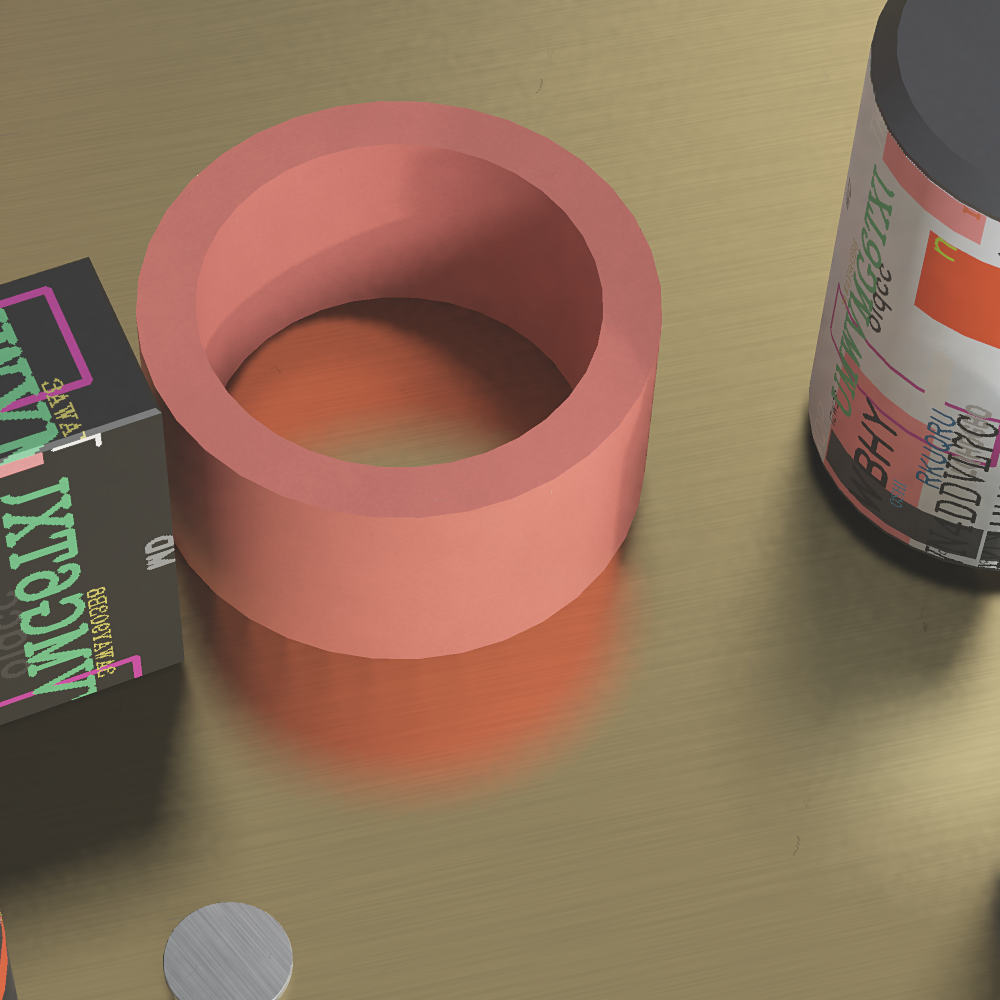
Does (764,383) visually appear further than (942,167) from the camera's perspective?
Yes

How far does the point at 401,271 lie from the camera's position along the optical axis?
672mm

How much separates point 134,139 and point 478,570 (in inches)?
5.80

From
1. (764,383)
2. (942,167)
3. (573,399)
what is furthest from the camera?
(764,383)

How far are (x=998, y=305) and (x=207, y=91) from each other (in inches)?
8.14

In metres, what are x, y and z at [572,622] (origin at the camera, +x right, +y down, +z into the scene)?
(0.014, 0.023, 0.636)

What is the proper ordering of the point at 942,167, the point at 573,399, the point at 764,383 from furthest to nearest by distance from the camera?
the point at 764,383, the point at 573,399, the point at 942,167

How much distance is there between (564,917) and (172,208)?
0.15 meters

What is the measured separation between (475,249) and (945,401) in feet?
0.36

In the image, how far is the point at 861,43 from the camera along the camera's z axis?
722mm

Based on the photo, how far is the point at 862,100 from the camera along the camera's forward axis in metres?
0.59

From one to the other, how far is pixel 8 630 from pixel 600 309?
0.13 m

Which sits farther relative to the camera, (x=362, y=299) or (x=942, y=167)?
(x=362, y=299)

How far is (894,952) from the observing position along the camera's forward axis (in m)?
0.60

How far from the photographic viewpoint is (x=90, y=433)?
558 millimetres

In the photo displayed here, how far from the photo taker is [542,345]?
2.200 feet

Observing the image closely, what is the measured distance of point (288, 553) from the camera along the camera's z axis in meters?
0.61

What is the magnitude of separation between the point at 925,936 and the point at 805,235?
16.3 cm

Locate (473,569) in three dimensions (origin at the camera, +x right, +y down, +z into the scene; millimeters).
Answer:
(-5, 13, 608)

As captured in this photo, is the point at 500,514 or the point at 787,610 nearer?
the point at 500,514

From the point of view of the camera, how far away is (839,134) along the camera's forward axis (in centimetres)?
70.7

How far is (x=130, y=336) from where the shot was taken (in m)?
0.67

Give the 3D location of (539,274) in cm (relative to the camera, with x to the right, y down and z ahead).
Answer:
(0.8, -4.4, 65.4)
